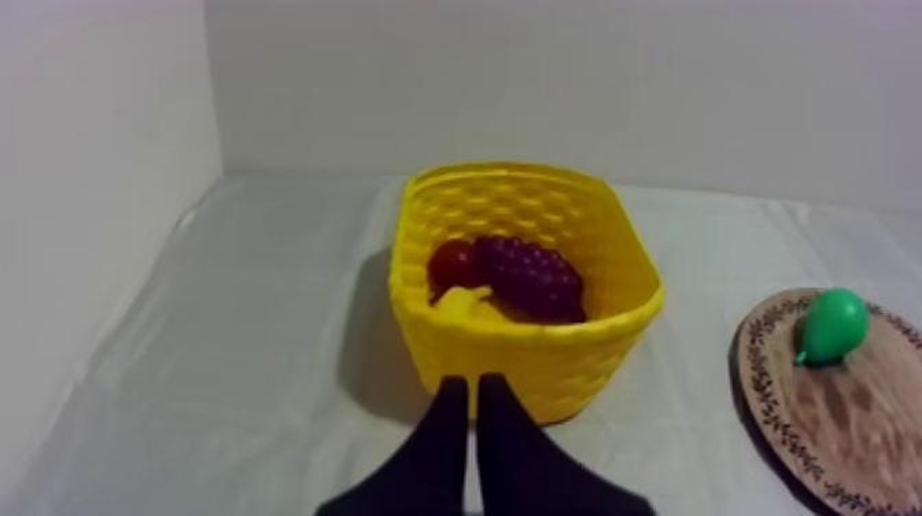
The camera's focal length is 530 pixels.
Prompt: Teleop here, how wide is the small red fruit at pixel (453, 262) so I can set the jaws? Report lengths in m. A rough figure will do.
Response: Around 0.05 m across.

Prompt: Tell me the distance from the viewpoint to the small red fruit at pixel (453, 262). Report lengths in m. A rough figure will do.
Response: Roughly 0.48 m from the viewpoint.

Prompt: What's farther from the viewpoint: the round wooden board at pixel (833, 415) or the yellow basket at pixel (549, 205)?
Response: The farther one is the yellow basket.

